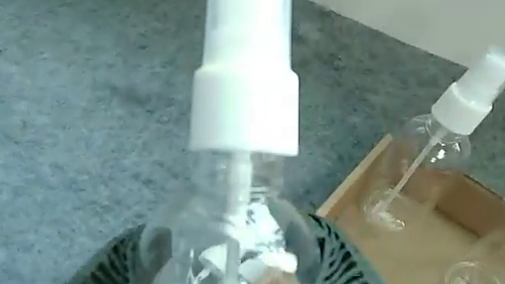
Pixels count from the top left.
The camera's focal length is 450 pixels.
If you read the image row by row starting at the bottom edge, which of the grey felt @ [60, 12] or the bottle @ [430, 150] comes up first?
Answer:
The bottle
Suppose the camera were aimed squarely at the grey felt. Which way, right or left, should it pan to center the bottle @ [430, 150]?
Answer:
Right
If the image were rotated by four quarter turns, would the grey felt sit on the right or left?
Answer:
Left
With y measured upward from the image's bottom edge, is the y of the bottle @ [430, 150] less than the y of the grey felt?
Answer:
Yes
